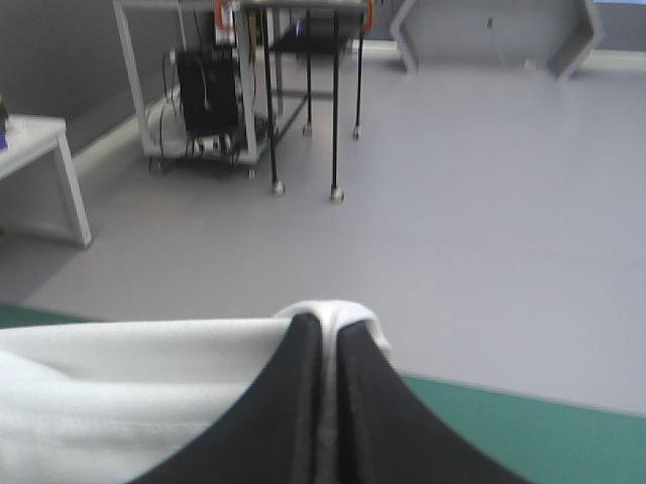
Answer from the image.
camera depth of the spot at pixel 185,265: 224.2 centimeters
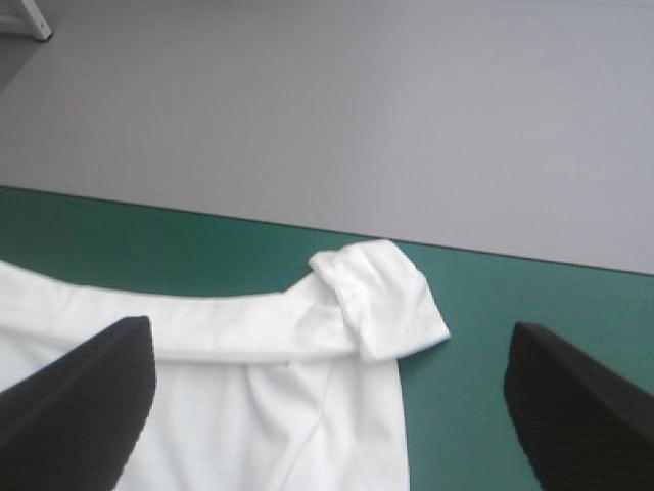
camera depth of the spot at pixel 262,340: 35.9 centimeters
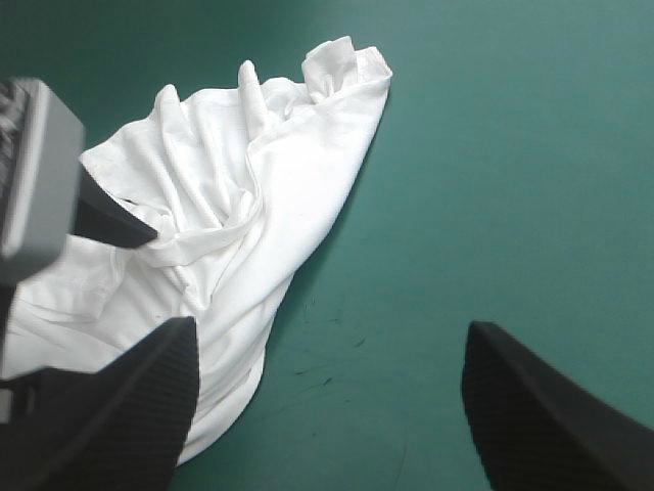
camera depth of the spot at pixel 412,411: 31.7 centimeters
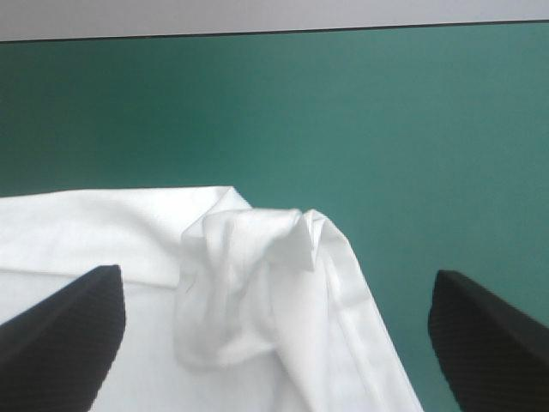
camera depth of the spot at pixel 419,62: 28.2 centimeters
